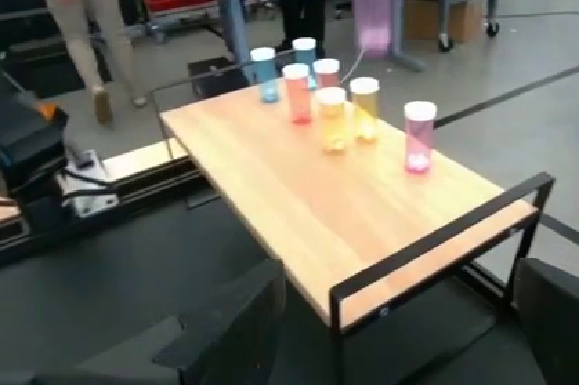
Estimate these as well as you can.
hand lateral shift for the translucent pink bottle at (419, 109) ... right: 4.4 cm
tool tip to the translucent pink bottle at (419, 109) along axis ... 29.3 cm
